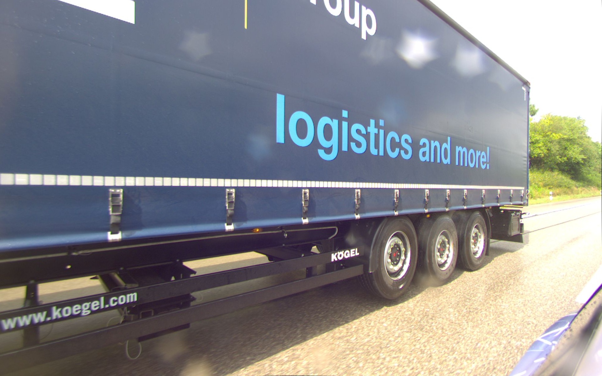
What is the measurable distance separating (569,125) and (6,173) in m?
87.4

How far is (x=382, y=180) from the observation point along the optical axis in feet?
11.0

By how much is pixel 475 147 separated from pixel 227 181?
4.67 m

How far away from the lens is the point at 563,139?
206ft

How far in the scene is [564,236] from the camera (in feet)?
29.9

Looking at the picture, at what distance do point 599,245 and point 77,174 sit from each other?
35.1 ft

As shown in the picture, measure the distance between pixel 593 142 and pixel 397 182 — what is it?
9667 cm

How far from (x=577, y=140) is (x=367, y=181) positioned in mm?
86367

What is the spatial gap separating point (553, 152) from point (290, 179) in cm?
6980

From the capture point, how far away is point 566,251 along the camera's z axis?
7.03 metres

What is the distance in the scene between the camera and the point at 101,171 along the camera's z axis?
5.66ft

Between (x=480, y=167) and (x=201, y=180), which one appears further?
(x=480, y=167)

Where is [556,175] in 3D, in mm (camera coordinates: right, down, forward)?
(41215, -1303, 49468)

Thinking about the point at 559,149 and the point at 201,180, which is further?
the point at 559,149

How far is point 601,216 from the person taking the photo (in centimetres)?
1493

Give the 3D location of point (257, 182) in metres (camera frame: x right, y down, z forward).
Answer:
(-0.30, -0.01, 2.36)

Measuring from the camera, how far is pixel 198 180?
2.03 m

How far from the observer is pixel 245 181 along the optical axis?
7.46 ft

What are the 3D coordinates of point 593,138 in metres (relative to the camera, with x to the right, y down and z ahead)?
(70.71, -10.41, 74.17)

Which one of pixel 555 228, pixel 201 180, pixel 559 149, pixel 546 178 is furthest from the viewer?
pixel 559 149

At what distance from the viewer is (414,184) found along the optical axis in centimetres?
393

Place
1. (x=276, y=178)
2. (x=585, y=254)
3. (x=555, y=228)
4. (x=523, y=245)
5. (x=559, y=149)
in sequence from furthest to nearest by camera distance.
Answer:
(x=559, y=149), (x=555, y=228), (x=523, y=245), (x=585, y=254), (x=276, y=178)
